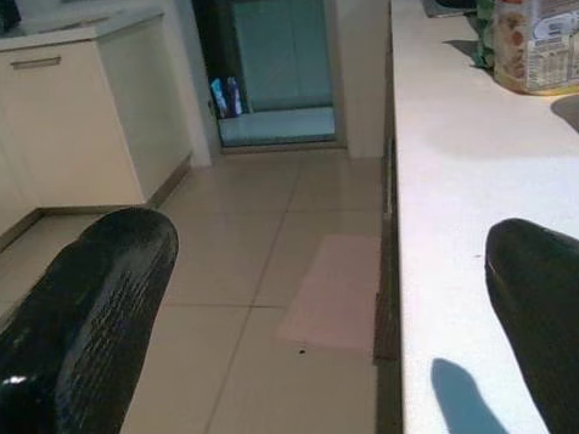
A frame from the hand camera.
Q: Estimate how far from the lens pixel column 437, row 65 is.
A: It's 56.9 centimetres away.
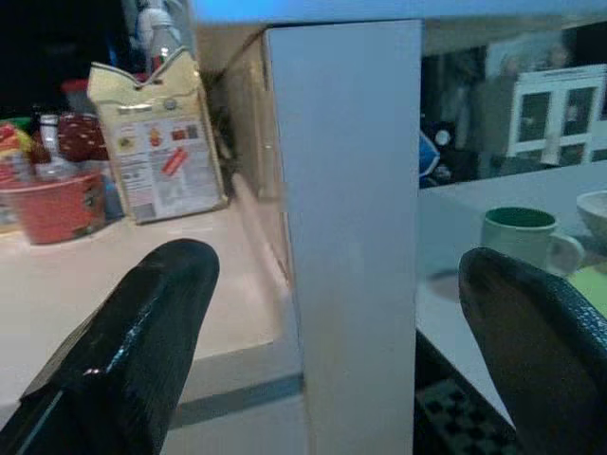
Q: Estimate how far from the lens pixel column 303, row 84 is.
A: It's 21.4 centimetres away.
